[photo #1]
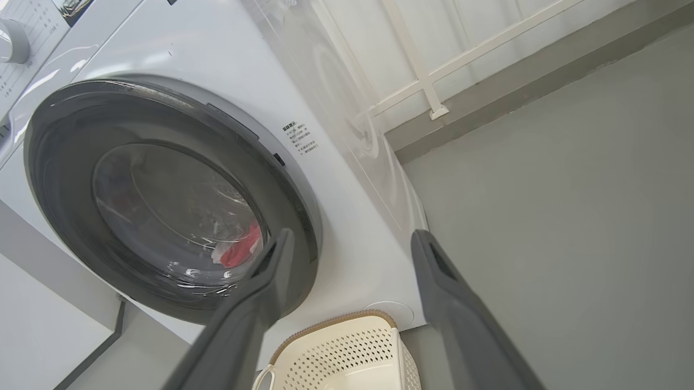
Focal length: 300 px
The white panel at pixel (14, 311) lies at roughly 134.5 centimeters from the camera.
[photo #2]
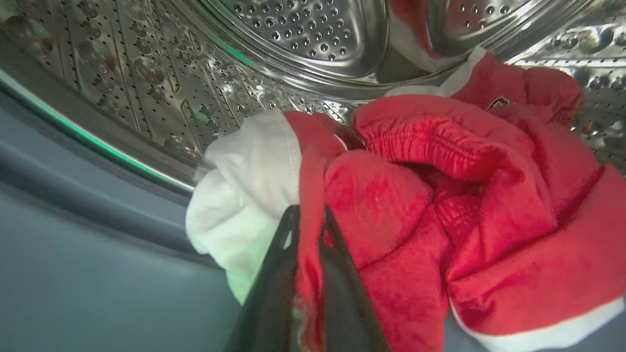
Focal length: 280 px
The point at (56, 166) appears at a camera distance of 11.0 centimeters.
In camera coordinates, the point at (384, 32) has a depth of 33.4 centimeters.
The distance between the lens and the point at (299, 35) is 34.1 centimeters.
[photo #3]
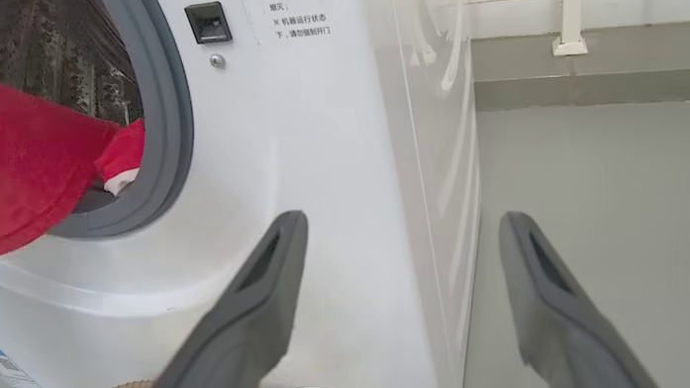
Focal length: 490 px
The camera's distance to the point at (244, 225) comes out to 37.2 centimeters.
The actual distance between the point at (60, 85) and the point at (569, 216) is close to 77.3 centimeters.
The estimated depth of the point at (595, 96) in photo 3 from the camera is 101.4 centimeters.
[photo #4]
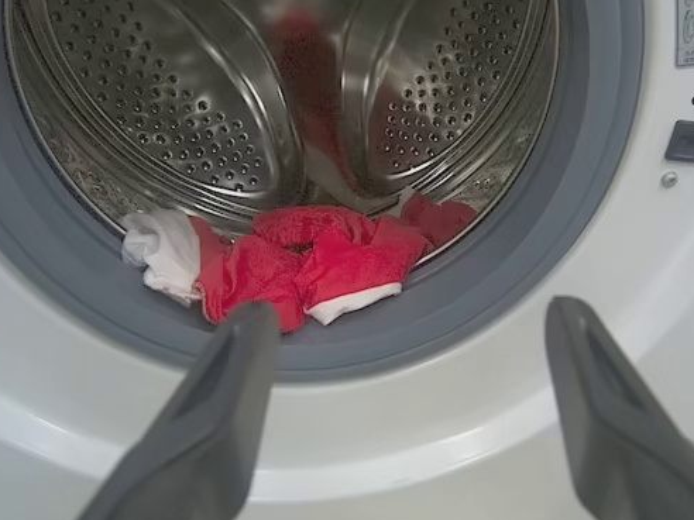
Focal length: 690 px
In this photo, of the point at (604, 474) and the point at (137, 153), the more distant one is the point at (137, 153).
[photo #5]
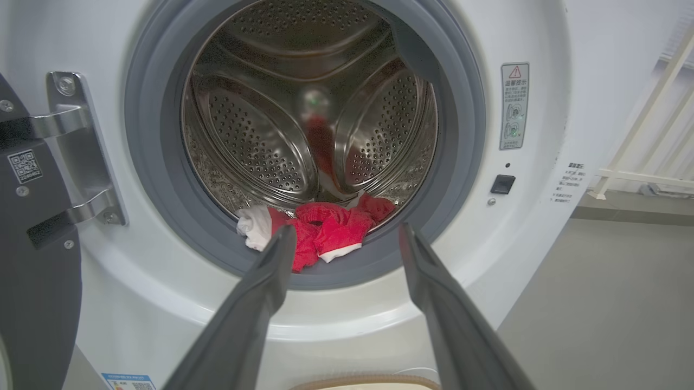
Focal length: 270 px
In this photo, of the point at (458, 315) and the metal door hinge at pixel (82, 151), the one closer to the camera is the point at (458, 315).
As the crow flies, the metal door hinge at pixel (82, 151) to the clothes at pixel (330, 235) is 26.7 centimeters.
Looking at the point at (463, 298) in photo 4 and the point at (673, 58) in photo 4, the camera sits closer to the point at (673, 58) in photo 4.
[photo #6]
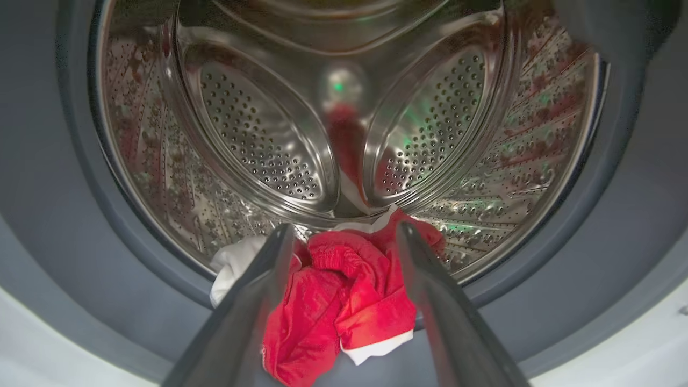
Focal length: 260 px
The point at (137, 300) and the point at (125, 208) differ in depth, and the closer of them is the point at (137, 300).
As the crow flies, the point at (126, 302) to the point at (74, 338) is 3.4 centimeters.
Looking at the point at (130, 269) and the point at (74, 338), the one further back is the point at (130, 269).
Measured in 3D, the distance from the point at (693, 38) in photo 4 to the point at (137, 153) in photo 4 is 53.6 centimeters.
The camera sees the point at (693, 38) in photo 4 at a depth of 32.0 centimeters.
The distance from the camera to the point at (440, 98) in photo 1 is 142.1 centimeters.
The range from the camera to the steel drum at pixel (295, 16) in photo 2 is 32.9 centimeters.
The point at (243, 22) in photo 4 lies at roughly 65.1 centimeters from the camera.
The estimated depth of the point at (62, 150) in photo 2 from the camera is 11.3 centimeters.
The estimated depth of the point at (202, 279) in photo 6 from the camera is 21.9 centimeters.
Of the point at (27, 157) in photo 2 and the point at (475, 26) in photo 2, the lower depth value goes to the point at (27, 157) in photo 2.
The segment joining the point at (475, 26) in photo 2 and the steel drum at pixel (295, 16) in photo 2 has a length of 20.3 centimeters.
